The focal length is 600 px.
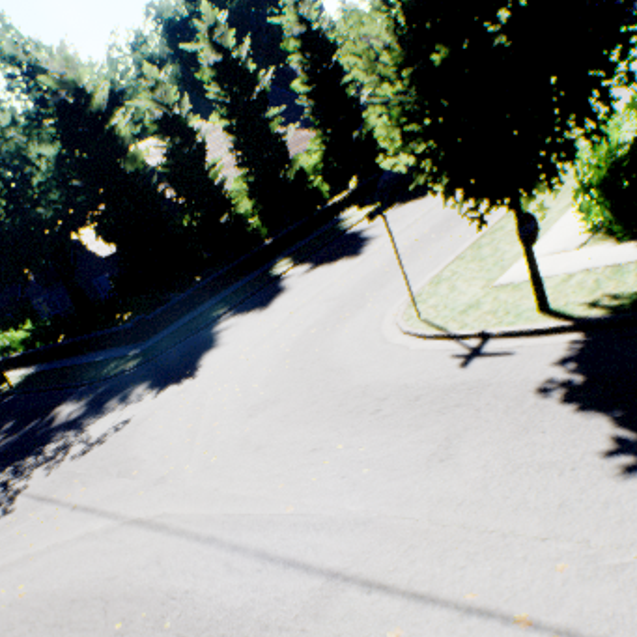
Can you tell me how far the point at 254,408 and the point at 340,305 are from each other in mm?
5301

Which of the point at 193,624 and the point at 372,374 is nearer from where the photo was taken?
the point at 193,624

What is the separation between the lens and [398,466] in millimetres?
7544

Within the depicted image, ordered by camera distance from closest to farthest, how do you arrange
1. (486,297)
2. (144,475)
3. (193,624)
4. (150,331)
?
(193,624), (144,475), (486,297), (150,331)

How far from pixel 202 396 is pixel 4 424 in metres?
10.8

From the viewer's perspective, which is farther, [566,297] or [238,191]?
[238,191]

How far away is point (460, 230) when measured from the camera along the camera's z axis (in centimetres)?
1821

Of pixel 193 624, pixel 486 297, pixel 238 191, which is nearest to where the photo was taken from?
pixel 193 624

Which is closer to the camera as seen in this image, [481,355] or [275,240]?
[481,355]

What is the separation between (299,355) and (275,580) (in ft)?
24.3

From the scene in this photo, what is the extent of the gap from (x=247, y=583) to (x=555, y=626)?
3.18m

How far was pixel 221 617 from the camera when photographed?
5.88 metres

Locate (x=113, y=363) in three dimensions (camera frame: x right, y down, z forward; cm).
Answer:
(-757, 164, 2115)

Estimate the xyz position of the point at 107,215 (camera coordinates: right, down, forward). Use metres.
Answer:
(-8.49, -4.01, 23.90)

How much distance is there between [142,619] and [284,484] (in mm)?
2673

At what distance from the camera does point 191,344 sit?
18.9 metres

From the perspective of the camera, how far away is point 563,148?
854 cm

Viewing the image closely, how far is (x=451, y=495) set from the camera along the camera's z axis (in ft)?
21.6

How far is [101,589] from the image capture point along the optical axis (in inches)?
283

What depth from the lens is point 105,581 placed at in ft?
24.0

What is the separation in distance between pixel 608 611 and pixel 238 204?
2596cm

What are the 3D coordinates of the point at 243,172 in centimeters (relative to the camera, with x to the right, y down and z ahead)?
(-397, -707, 3161)

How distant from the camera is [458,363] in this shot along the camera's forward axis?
386 inches
